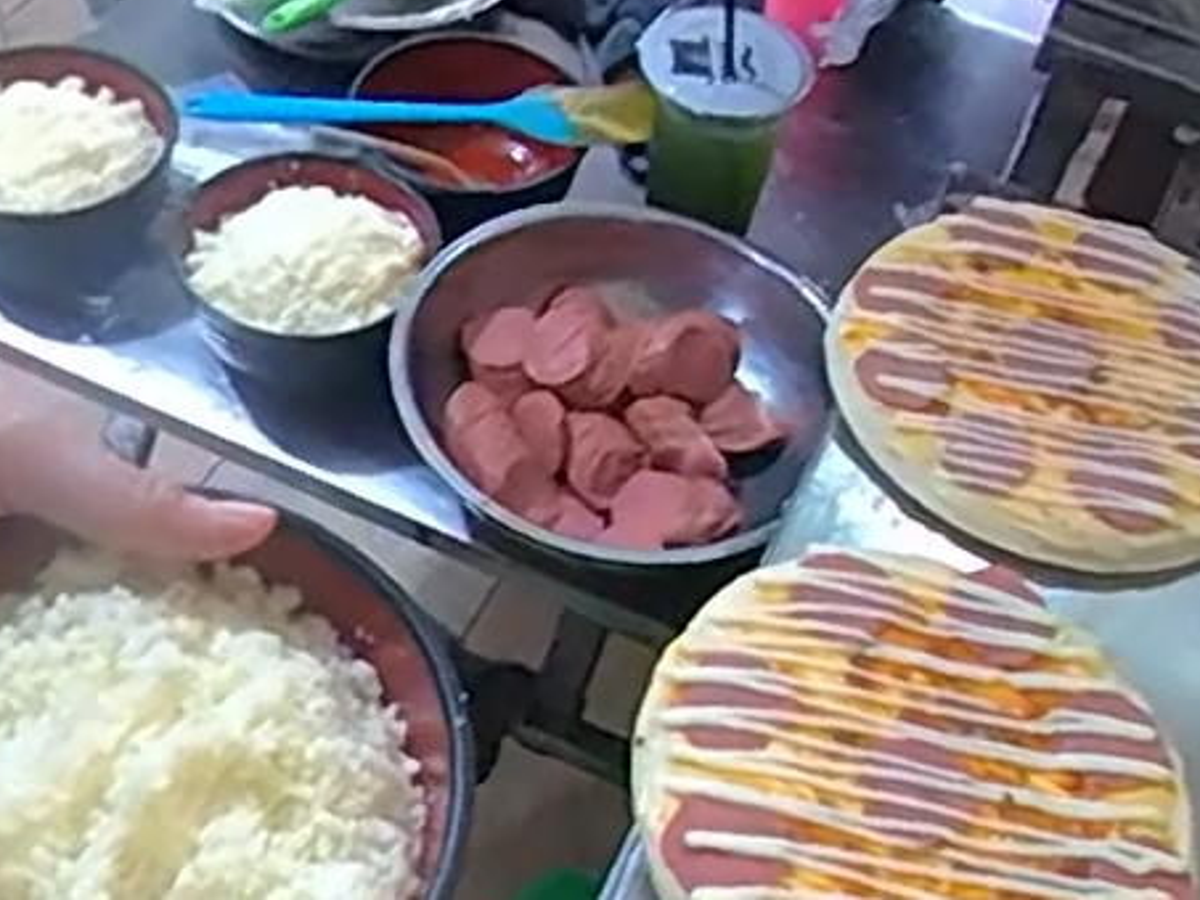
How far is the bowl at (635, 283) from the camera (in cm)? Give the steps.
Endpoints: (388, 384), (828, 384)
Physical size ≈ 23.2 cm
Size in pixels = 828 − 388 = 440 px
Focal length ≈ 1510 px
Distance from the camera = focal length × physical size / size in pixels = 1510 × 23.2 / 440 = 79.6 cm
